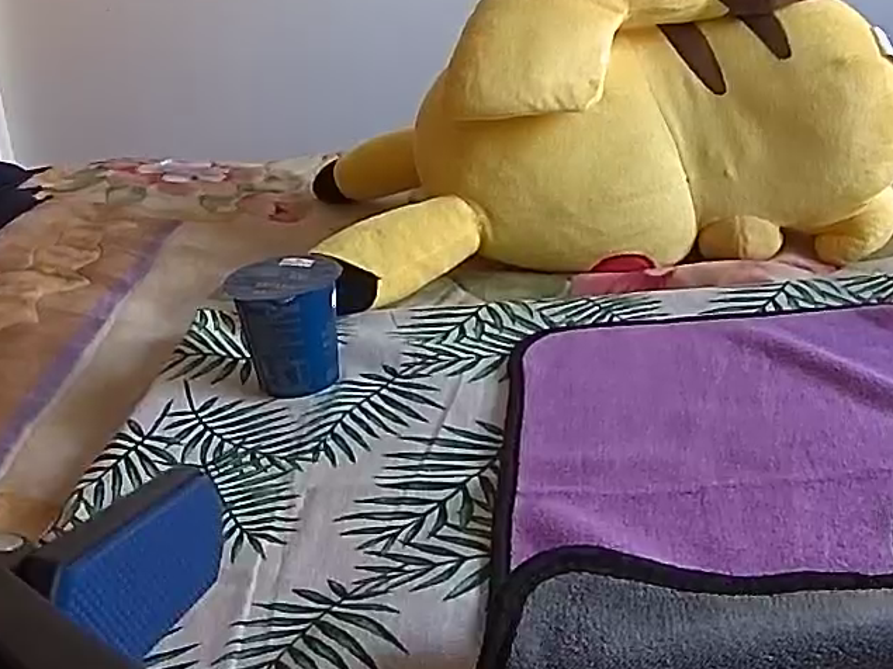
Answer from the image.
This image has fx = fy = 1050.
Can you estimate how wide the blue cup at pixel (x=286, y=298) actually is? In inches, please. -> roughly 2.0 in
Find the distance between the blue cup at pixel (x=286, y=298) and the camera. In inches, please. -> 21.5 in, roughly.
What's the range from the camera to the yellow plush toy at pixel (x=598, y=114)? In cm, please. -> The depth is 72.9 cm.
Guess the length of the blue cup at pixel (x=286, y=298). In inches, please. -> close to 3.0 in
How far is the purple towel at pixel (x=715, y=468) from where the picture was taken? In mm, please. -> 466 mm.
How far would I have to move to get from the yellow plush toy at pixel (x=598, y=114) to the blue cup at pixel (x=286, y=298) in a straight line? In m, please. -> The distance is about 0.277 m.
